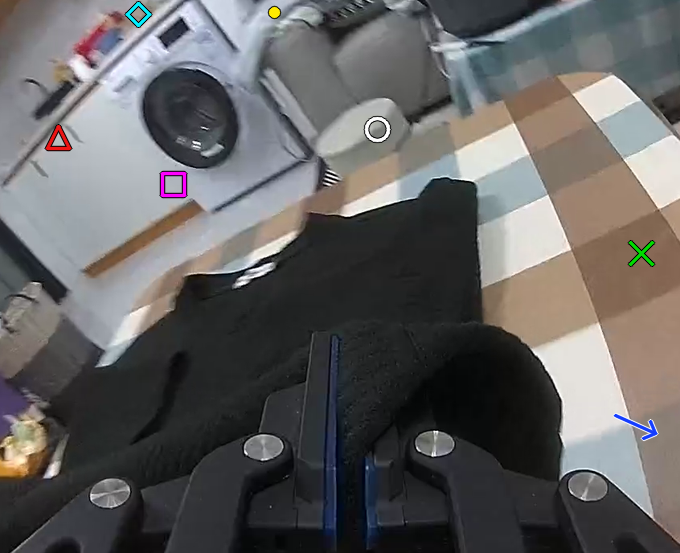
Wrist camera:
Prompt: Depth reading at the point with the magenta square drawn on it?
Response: 2.70m.

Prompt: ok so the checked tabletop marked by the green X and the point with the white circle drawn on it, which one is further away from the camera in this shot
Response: The point with the white circle drawn on it.

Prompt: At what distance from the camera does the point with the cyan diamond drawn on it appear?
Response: 2.08m.

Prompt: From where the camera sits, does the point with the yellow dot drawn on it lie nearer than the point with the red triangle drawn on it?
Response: Yes.

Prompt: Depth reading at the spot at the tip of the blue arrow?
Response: 0.20m.

